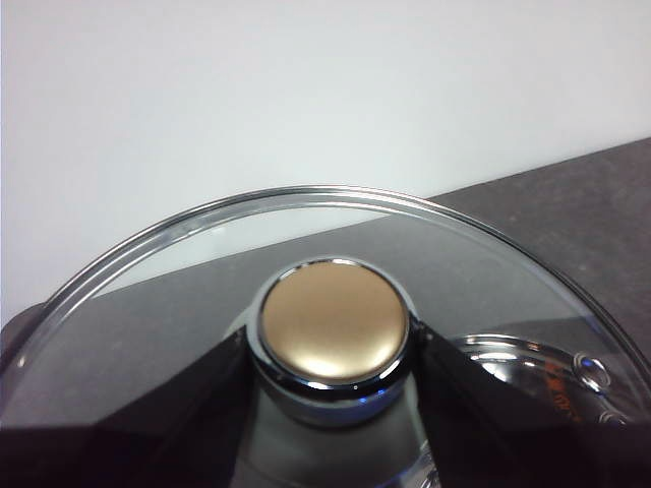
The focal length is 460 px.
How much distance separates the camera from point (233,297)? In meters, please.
0.728m.

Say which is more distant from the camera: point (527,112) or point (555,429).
Point (527,112).

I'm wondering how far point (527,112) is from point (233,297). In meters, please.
0.606m.

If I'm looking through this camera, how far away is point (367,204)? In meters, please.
0.266m.

